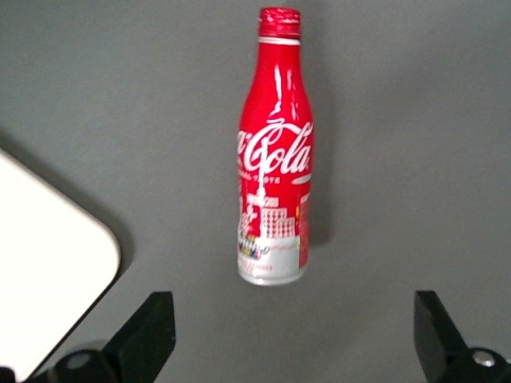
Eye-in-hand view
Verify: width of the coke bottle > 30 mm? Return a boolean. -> True
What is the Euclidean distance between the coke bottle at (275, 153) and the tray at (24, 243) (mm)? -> Around 222 mm.
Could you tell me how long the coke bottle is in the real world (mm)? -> Around 185 mm.
